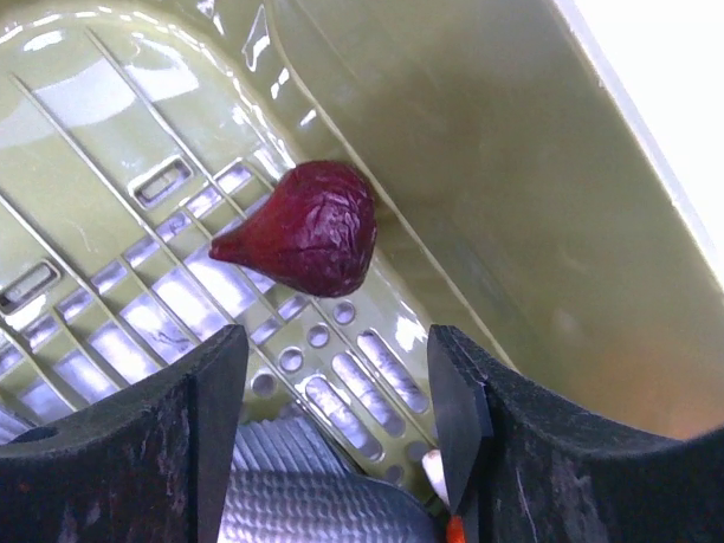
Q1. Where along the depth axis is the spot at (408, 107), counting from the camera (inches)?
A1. about 6 inches

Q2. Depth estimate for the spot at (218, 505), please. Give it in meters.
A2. about 0.12 meters

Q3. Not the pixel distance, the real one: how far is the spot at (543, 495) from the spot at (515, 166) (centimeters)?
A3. about 9 centimeters

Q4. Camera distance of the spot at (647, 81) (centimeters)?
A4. about 26 centimeters

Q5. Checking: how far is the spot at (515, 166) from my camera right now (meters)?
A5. about 0.13 meters

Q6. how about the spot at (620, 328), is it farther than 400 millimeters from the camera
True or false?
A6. false

